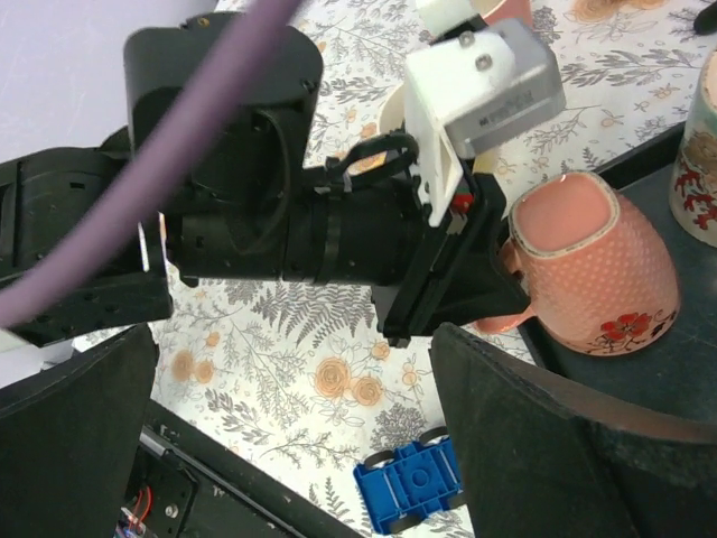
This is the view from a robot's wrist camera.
1. How far sideways must you move the gripper to be aligned with the coral mug @ (585,252)? Tell me briefly.
About 14.4 centimeters to the right.
2. How far should the end effector advance along its axis to be level with the black tray @ (694,378)? Tell me briefly.
Roughly 7.1 centimeters ahead of the tips.
3. The gripper needs to line up with the black tray @ (694,378); what side-to-side move does that take? Tell me briefly.
Probably 26.8 centimeters to the right.
4. Suppose you drive the end effector forward by 4.4 centimeters. Would you still come up short of the coral mug @ (585,252)? Reply YES or NO.
YES
